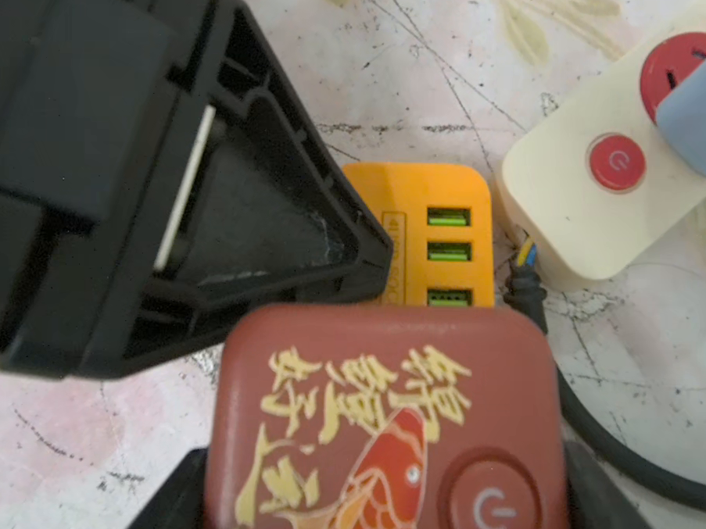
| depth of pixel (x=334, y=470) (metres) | 0.085 |
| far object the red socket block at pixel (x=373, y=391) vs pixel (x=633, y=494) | pixel (x=633, y=494) |
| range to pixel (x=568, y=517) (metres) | 0.090 |
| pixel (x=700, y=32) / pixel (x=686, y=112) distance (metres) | 0.039 |
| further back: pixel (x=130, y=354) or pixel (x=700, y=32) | pixel (x=700, y=32) |
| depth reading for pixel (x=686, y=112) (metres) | 0.134 |
